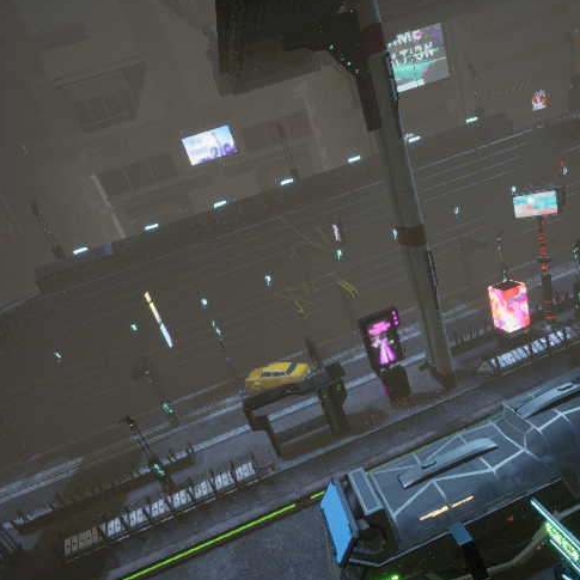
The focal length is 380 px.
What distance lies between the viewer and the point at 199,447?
25697mm

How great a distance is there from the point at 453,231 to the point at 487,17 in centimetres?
2545

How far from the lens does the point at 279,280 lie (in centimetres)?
3354

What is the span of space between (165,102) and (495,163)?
111ft

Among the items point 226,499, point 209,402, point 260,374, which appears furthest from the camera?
point 209,402

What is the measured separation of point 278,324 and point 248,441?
12.1 meters

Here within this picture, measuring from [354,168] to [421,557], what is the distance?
29012 mm

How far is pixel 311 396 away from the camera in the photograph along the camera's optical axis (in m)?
26.9

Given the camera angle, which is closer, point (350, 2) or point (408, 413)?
point (350, 2)

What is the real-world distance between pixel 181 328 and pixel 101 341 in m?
6.32

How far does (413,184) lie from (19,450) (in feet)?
119

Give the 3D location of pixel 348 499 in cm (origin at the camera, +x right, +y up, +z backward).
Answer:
(189, -673, -1166)

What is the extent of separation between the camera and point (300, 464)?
67.9ft

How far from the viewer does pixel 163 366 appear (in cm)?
3336

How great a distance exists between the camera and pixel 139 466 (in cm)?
2603

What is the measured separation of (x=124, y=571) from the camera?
18.4 metres

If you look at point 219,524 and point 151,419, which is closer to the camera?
point 219,524

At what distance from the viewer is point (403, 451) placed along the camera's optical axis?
19.2m

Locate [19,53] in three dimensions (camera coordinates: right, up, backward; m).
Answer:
(-27.08, 23.68, -43.28)

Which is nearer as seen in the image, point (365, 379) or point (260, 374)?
point (365, 379)

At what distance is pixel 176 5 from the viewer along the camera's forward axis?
138 ft

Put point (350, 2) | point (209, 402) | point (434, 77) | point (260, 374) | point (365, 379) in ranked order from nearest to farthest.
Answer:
point (350, 2), point (365, 379), point (260, 374), point (209, 402), point (434, 77)

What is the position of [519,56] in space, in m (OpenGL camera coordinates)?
(26.73, 26.84, -44.47)
